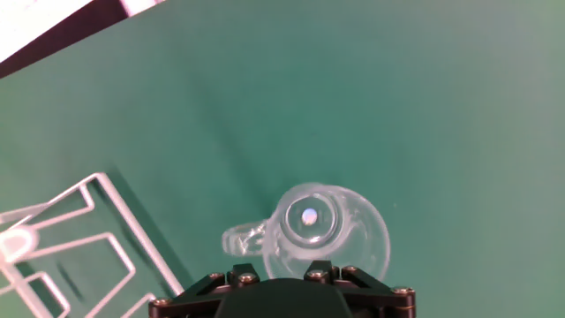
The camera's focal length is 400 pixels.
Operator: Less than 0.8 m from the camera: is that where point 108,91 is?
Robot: yes
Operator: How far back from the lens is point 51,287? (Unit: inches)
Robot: Somewhere near 16.0 in.
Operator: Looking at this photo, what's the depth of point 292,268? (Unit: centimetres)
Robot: Close to 41.3 cm.
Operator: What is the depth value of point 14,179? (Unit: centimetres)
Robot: That's 40.2 cm.
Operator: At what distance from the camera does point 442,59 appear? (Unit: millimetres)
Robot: Roughly 407 mm from the viewpoint.
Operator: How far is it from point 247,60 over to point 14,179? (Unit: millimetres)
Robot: That's roughly 263 mm.
